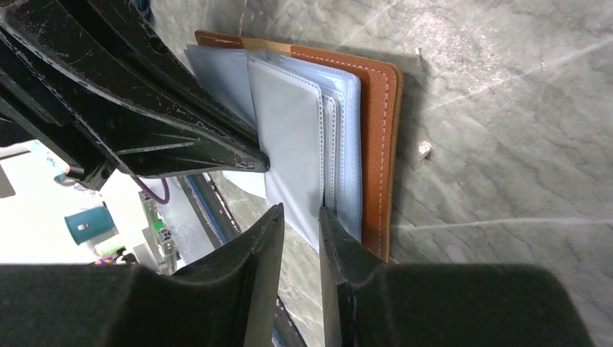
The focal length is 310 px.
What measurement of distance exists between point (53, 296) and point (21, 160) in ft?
11.255

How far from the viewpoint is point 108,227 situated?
8.001ft

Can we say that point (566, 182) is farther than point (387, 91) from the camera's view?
No

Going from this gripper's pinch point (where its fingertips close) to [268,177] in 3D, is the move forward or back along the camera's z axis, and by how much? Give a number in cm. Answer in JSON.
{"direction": "forward", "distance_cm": 3.4}

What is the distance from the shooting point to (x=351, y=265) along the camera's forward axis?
0.076 metres

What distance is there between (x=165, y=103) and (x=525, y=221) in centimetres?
15.0

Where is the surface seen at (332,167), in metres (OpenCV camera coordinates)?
(0.009, -0.002, 0.133)

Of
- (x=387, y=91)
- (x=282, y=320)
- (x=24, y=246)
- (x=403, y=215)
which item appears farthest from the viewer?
(x=24, y=246)

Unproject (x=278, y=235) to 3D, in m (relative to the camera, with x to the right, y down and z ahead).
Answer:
(-0.013, 0.025, 0.124)

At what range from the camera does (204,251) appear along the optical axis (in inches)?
18.83

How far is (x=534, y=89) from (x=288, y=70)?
0.092 m

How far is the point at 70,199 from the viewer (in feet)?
8.318

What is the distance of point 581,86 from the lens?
68 mm

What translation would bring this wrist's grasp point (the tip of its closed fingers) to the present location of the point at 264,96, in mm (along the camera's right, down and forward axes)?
(-18, -56, 6)

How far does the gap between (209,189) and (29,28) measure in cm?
23.4

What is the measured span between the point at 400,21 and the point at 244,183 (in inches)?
5.97

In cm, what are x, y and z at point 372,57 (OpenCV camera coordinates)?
(2.1, -4.0, 11.0)

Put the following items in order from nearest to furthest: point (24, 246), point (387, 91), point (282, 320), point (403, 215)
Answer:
point (387, 91)
point (403, 215)
point (282, 320)
point (24, 246)

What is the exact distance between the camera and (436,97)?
96 millimetres

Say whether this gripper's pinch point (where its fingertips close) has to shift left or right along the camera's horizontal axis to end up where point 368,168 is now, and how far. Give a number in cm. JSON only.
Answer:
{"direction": "right", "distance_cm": 2.8}

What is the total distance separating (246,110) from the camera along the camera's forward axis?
0.178 metres

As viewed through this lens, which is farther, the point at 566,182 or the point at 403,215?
the point at 403,215

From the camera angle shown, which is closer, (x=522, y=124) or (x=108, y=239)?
(x=522, y=124)

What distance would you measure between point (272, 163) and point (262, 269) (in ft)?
0.306

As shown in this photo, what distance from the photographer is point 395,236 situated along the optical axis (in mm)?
132

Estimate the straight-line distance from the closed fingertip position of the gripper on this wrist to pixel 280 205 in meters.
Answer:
0.010

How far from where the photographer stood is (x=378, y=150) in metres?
0.115
